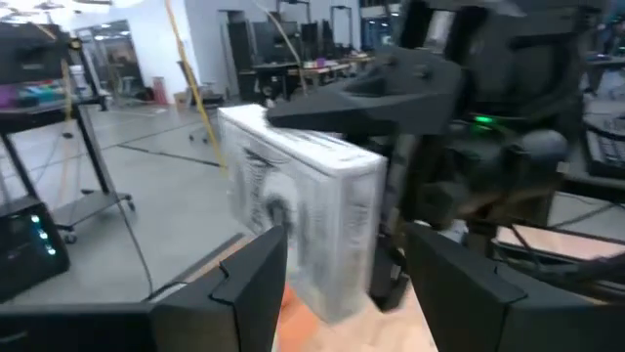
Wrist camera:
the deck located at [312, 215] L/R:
Left
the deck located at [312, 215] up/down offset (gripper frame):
Up: 0.5 centimetres
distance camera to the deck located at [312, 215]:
11.3 centimetres
